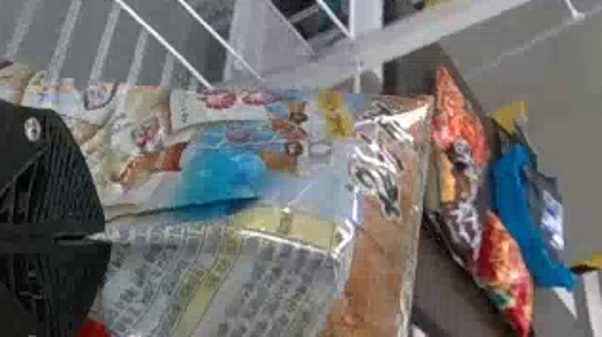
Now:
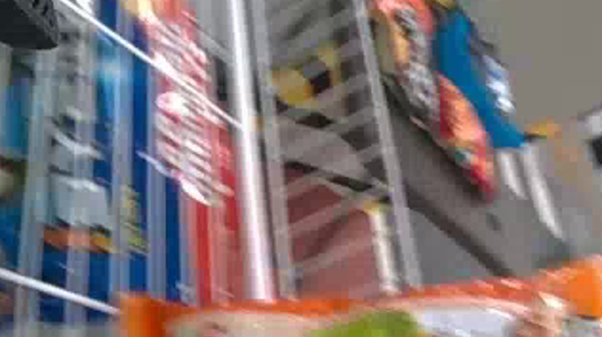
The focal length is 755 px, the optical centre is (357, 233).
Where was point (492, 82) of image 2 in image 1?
[547, 218]
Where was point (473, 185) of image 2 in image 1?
[510, 329]
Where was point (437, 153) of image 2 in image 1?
[475, 294]
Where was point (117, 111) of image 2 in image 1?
hidden
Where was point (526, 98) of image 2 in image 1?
[585, 229]
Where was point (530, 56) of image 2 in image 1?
[592, 189]
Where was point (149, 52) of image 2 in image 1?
hidden
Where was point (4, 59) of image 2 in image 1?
out of view
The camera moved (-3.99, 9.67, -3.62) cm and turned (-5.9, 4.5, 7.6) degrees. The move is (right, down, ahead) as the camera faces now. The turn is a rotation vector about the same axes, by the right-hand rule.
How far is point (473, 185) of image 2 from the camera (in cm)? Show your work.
Same point in image 1: (510, 329)
Lens distortion: small
With the camera's turn undone = (510, 329) rotated by (5.9, -4.5, -7.6) degrees = (454, 233)
Parallax in y = 233 − 185 = 48 px
Pixels from centre = 233 − 233 = 0 px
Depth = (focal length × move down − pixels from centre × move ahead) / parallax = (755 × 9.67 − 0 × (-3.62)) / 48 = (7300.85 − 0) / 48 = 7300.85 / 48 = 152.1 cm
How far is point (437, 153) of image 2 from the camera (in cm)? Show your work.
Same point in image 1: (475, 294)
Lens distortion: small
With the camera's turn undone = (475, 294) rotated by (5.9, -4.5, -7.6) degrees = (417, 204)
Parallax in y = 204 − 153 = 51 px
Pixels from centre = 204 − 233 = -29 px
Depth = (focal length × move down − pixels from centre × move ahead) / parallax = (755 × 9.67 − (-29) × (-3.62)) / 51 = (7300.85 − 104.98) / 51 = 7195.87 / 51 = 141.1 cm
